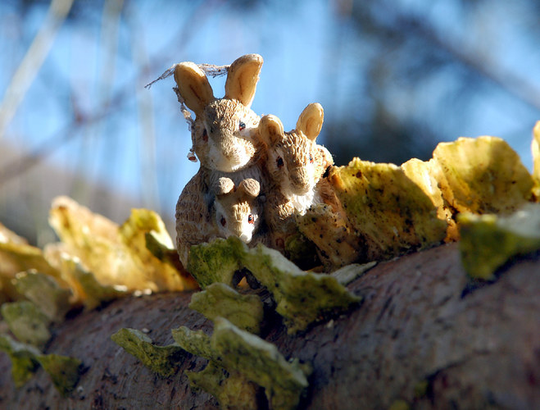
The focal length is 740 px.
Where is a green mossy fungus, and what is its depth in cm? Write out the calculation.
Position in the image: (275, 277)
Opposite edges: (192, 248), (347, 308)
Size in pixels = √((347 − 192)² + (308 − 248)²) = 166 px
Actual size ≈ 4.0 cm
Distance from the camera = focal length × actual size / size in pixels = 740 × 4.0 / 166 = 17.8 cm
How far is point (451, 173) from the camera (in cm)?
18.4
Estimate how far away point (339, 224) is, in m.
0.202
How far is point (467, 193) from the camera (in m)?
0.183
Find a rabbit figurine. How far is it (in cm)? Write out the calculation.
Position in the image: (219, 148)
Opposite edges: (186, 264), (237, 59)
Size in pixels = √((237 − 186)² + (264 − 59)²) = 211 px
Actual size ≈ 6.0 cm
Distance from the camera = focal length × actual size / size in pixels = 740 × 6.0 / 211 = 21.0 cm
